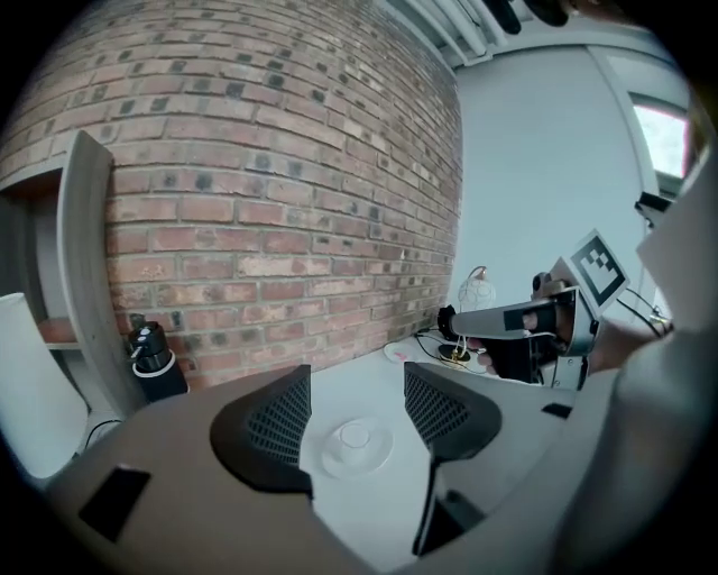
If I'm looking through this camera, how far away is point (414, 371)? 8.5 cm
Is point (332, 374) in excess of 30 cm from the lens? Yes
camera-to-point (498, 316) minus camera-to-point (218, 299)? -17.6 cm
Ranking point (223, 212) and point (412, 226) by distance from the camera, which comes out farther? Point (412, 226)
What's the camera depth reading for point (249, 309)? 35.5 cm
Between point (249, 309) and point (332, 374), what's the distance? 33.3 cm
